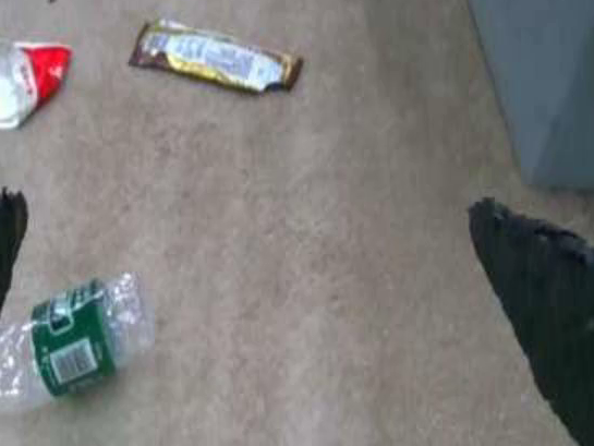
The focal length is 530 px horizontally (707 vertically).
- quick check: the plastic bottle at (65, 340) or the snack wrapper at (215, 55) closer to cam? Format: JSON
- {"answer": "plastic bottle"}
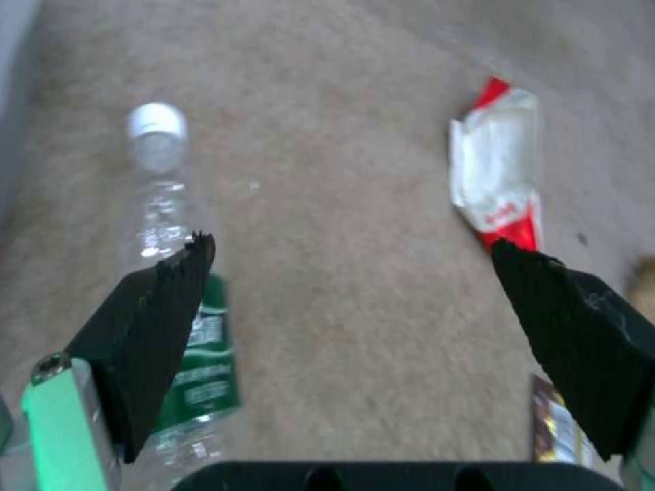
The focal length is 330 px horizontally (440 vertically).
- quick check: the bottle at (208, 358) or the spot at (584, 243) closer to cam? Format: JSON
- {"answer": "bottle at (208, 358)"}
